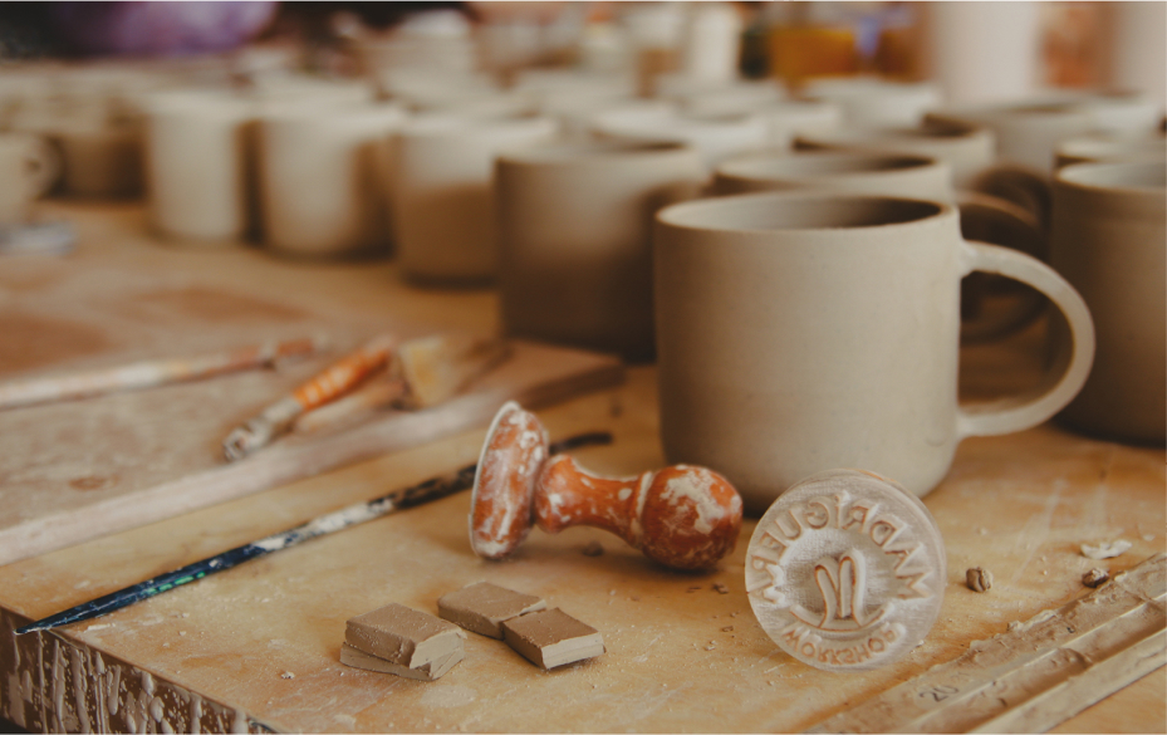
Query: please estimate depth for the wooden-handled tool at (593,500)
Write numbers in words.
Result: Forty-six centimetres
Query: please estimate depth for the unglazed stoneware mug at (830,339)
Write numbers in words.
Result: Forty-six centimetres
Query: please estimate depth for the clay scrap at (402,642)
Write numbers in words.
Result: Forty centimetres
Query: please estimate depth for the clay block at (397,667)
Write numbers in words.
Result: Forty centimetres
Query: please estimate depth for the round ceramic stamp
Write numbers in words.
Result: Forty centimetres
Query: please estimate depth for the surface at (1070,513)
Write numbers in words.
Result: Forty-eight centimetres
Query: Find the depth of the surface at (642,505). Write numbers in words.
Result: Forty-five centimetres
